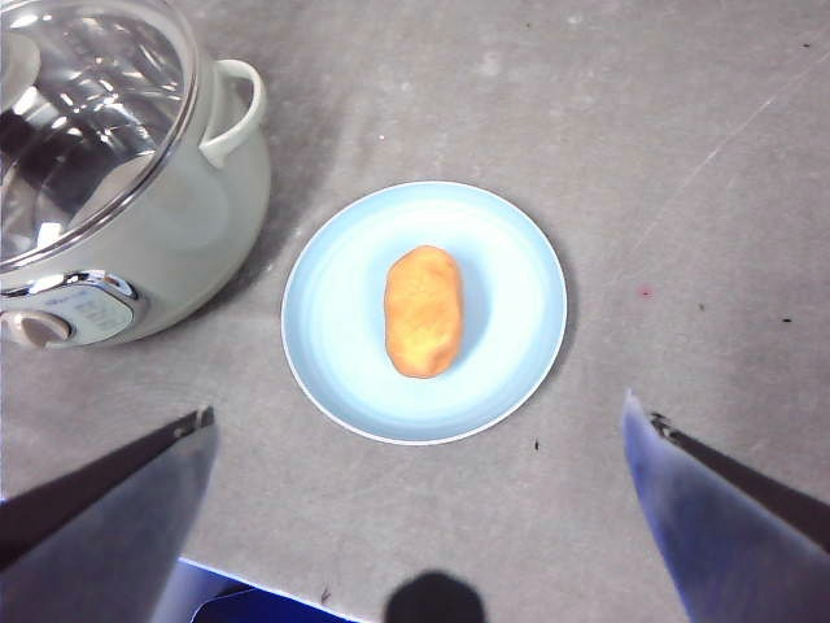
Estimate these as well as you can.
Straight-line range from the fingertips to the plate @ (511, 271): 302 millimetres.
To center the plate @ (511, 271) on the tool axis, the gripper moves 64 millimetres to the right and 55 millimetres down.
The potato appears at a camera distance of 369 millimetres.
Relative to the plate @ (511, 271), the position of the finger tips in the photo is lower.
